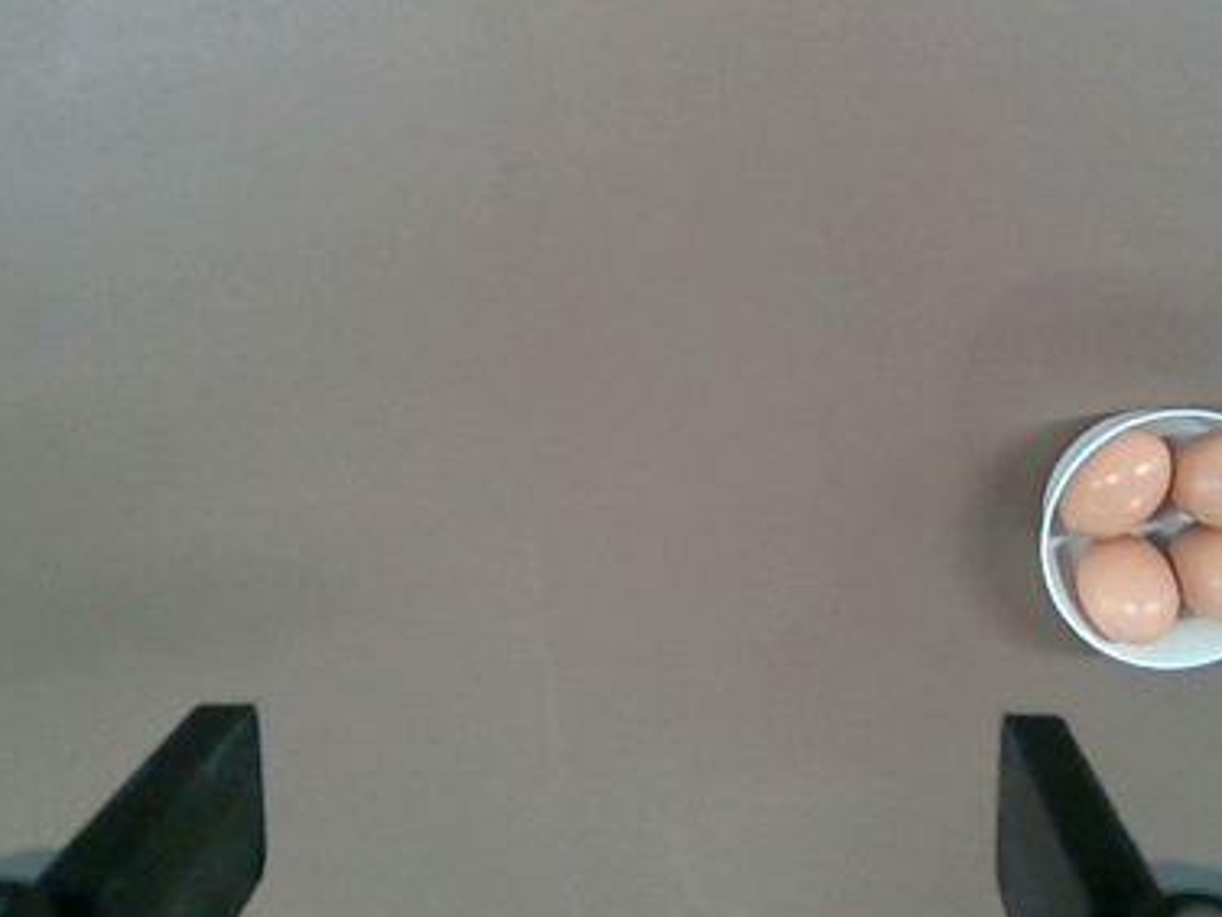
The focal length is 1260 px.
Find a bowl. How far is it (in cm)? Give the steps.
Pixel: (1194, 642)
Edge pixels: (1178, 411), (1178, 668)
Size in pixels = 668 - 411 = 257 px
Real size: about 11.5 cm
Depth = focal length * real size / size in pixels = 1260 * 11.5 / 257 = 56.4 cm
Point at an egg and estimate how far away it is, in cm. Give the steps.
Pixel: (1116, 489)
Edge pixels: (1075, 531), (1162, 444)
Size in pixels = sqrt((1162 - 1075)^2 + (531 - 444)^2) = 123 px
Real size: about 5.3 cm
Depth = focal length * real size / size in pixels = 1260 * 5.3 / 123 = 54.3 cm
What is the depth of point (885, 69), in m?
0.558
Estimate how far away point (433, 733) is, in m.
0.614
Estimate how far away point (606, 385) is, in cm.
58.4
